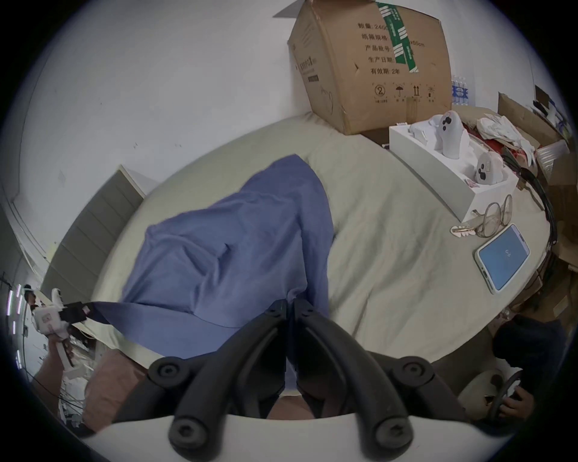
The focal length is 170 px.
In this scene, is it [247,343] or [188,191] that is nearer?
[247,343]

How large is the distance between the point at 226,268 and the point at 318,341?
23.3cm

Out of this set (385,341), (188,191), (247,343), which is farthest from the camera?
(188,191)

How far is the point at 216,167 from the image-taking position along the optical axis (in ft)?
2.220

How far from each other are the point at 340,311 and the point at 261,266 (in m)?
0.127

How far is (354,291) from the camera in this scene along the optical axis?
193mm

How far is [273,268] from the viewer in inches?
9.30

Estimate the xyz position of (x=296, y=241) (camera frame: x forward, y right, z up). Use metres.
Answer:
(0.250, 0.011, -0.016)

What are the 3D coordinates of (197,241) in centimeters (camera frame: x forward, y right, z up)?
(33.4, -19.6, -2.3)

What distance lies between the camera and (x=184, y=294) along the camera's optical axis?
0.855 ft

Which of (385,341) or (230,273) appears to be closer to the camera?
(385,341)

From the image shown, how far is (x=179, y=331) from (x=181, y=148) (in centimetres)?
121.5

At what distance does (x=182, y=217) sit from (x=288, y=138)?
488 mm

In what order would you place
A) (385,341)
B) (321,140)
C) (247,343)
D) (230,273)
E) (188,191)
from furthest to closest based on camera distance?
(188,191) > (321,140) > (230,273) > (385,341) > (247,343)

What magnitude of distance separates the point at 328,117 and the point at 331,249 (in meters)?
0.649

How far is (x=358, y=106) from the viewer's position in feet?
1.380

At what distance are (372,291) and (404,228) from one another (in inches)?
4.49

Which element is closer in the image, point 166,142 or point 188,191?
point 188,191

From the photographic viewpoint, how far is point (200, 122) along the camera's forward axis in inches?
34.00

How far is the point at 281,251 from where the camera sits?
25.2 centimetres

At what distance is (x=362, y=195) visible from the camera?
0.956 feet

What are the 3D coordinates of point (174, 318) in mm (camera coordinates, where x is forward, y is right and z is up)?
(222, -194, -148)

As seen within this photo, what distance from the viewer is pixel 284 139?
631 mm
